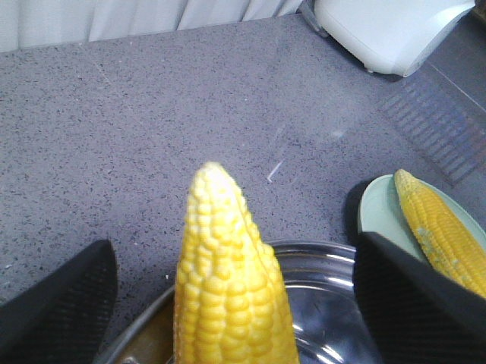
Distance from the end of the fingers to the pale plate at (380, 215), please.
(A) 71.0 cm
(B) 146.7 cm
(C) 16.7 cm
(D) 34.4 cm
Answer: D
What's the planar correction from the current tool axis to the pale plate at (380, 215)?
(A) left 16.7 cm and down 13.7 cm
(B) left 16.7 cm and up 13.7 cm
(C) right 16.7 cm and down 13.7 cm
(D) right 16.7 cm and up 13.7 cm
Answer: C
